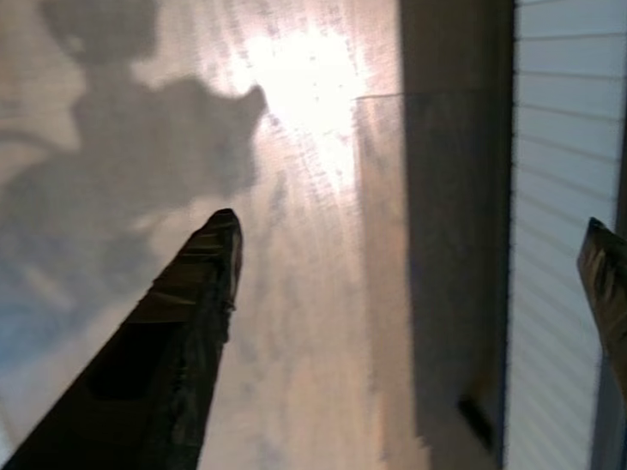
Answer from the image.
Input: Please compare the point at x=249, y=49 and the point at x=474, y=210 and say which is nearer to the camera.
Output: That's the point at x=249, y=49.
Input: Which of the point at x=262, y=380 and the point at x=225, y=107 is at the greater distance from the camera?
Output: The point at x=262, y=380.
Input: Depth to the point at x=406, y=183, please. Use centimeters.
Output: Depth: 51.2cm.
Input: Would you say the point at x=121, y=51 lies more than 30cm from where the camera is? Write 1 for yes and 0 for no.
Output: 1
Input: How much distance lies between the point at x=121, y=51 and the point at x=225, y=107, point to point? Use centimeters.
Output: Around 8.6cm, point to point.
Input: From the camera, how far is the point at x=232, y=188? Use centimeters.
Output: I'd estimate 48.9cm.
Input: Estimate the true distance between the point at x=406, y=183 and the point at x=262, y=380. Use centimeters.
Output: Straight line: 23.6cm.
